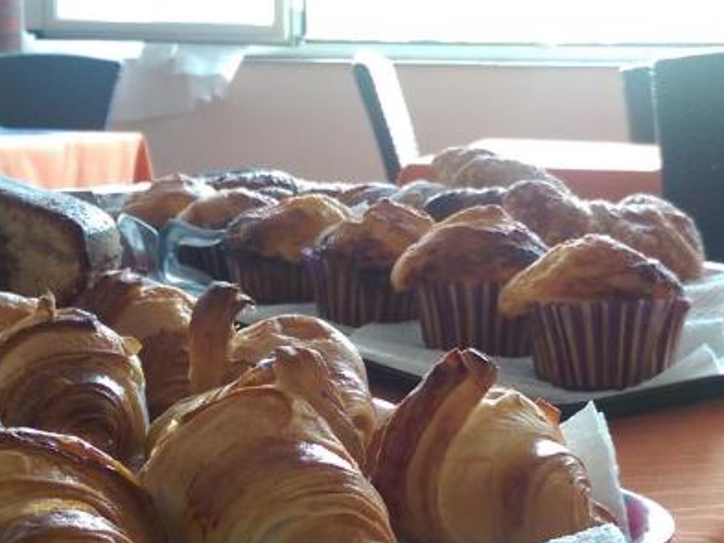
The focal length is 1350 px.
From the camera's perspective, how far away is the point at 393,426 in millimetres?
444

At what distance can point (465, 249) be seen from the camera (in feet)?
2.67

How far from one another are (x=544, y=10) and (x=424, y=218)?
3764 millimetres

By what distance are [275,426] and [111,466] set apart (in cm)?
5

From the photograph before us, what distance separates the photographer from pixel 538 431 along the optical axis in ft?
1.48

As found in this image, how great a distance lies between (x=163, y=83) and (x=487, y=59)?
1118mm

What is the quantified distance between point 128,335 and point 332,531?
0.69 ft

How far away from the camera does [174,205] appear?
113 cm

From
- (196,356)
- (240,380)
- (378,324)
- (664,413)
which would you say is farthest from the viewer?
(378,324)

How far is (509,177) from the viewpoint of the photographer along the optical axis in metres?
1.19

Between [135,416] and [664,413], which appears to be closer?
[135,416]

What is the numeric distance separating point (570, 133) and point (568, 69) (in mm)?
210

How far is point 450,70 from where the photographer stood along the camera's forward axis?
448 centimetres

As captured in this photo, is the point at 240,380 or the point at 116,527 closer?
the point at 116,527

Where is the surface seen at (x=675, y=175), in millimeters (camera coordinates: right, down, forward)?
(527, -161, 2231)

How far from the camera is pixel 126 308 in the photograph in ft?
1.91

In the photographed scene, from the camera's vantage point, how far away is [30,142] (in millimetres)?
2795

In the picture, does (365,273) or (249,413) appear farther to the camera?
(365,273)

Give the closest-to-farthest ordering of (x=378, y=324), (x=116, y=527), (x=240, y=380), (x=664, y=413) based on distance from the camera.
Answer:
(x=116, y=527)
(x=240, y=380)
(x=664, y=413)
(x=378, y=324)

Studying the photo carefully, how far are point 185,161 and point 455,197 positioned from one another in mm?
3925

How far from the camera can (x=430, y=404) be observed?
444 mm

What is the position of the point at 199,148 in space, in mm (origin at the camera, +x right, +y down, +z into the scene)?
(-565, -434, 4798)

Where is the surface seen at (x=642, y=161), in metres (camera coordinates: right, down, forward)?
(0.59, -0.23, 2.82)
